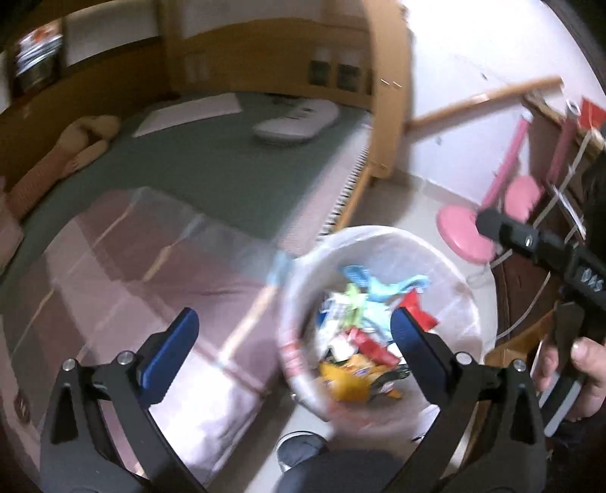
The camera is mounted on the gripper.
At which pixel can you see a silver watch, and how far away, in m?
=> Not in frame
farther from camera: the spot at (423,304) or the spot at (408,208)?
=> The spot at (408,208)
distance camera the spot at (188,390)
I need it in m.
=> About 0.233 meters
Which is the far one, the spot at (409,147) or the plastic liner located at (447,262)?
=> The spot at (409,147)
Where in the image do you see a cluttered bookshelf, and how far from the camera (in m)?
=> No cluttered bookshelf in this image
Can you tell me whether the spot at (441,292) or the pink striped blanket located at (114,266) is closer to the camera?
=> The spot at (441,292)
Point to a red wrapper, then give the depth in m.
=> (417,307), 0.317 meters
